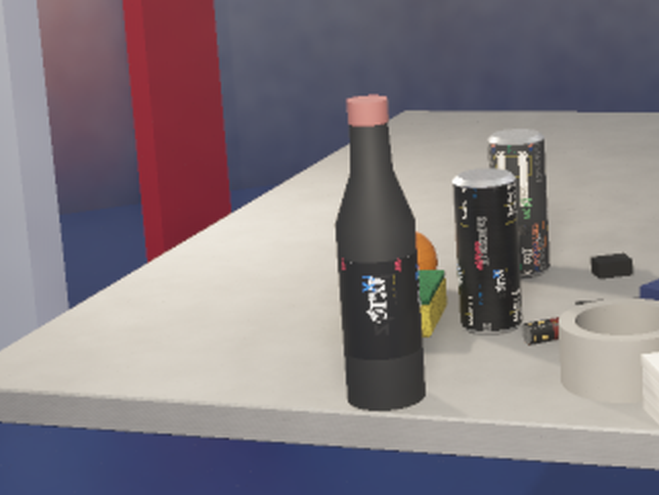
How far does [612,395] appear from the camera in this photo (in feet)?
3.914

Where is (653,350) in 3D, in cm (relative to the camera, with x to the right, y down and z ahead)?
(23.8, 7.7, 118.2)

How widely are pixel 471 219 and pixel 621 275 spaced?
224mm

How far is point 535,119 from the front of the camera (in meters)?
2.223

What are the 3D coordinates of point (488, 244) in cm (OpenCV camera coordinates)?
(13.1, -0.2, 133.6)

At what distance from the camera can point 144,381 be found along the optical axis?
1325mm

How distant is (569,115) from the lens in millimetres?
2233

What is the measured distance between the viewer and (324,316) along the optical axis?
57.09 inches

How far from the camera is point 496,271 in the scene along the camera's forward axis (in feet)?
4.404

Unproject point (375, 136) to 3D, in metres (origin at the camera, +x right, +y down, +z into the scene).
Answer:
(0.033, -0.081, 1.178)

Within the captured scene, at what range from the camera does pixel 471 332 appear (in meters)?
1.368

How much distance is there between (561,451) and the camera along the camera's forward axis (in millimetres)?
1167

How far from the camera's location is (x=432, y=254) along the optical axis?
4.822 ft

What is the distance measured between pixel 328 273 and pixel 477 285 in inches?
10.30
